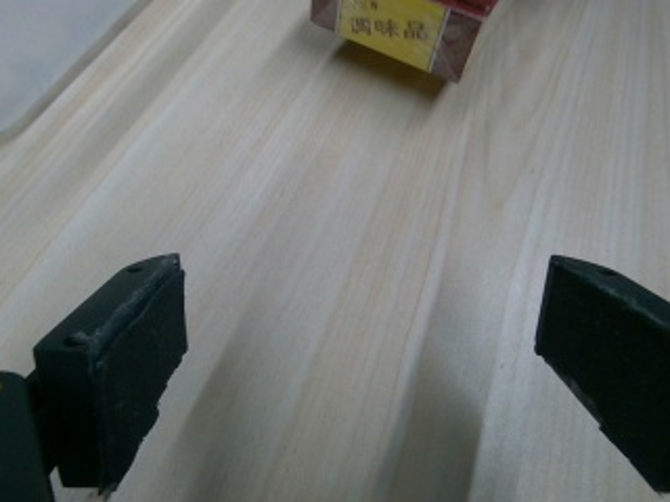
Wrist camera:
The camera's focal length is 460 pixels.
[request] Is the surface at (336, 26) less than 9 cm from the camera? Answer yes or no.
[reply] no
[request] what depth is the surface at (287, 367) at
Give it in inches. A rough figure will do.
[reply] 5 in
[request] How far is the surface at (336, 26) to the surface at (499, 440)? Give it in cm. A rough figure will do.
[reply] 14 cm
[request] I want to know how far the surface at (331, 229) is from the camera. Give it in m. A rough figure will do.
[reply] 0.14 m
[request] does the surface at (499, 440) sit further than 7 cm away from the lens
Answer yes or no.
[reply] yes
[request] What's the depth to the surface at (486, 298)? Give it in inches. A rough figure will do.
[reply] 5 in
